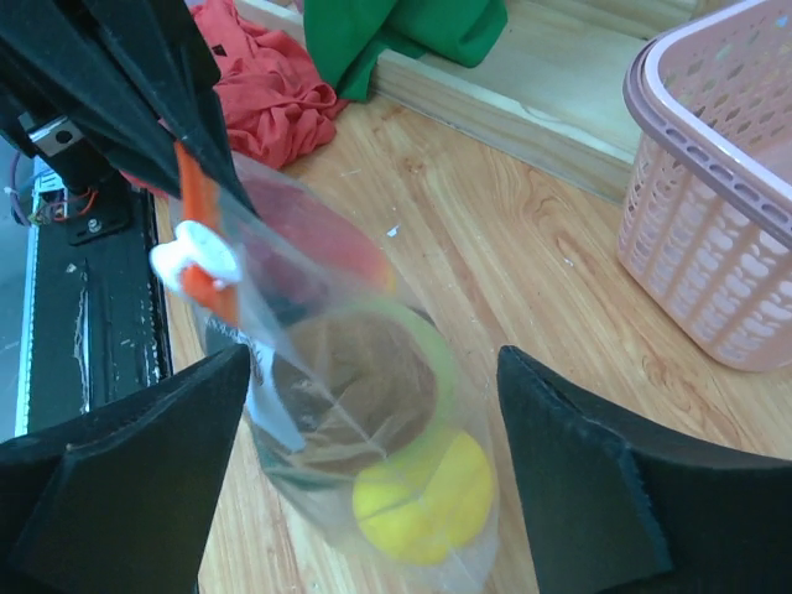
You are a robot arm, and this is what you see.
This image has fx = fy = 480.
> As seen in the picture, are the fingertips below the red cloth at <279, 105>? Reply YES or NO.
YES
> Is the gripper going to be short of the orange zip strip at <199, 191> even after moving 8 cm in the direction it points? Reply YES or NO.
NO
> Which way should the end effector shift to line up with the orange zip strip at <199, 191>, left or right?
Left
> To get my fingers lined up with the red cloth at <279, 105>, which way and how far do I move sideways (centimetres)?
Left: 11.0 cm
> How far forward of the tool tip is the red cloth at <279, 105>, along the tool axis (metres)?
0.385 m
